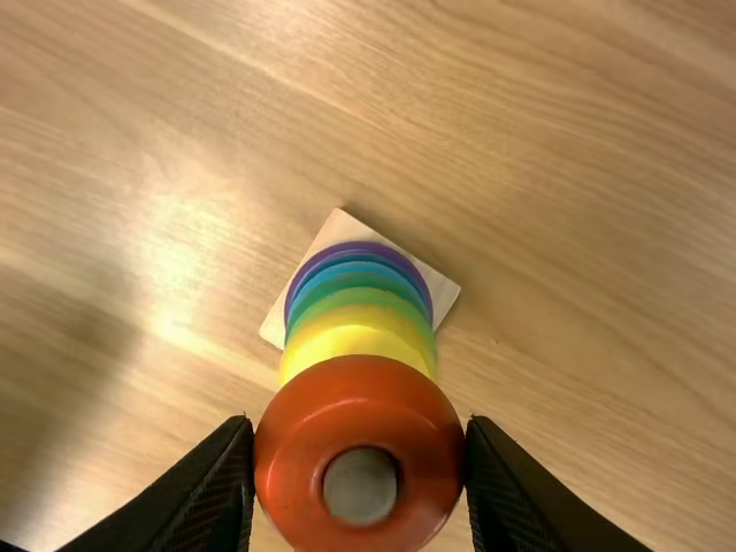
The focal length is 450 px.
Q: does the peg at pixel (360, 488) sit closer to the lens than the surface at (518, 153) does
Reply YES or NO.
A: YES
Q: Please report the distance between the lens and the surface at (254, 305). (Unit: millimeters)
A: 268 mm
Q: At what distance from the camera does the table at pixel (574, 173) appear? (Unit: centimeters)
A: 25.7 cm
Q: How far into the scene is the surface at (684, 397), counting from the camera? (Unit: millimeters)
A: 277 mm
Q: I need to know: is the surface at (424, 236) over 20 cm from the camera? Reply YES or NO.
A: YES
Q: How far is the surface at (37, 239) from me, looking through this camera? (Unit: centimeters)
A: 26.1 cm
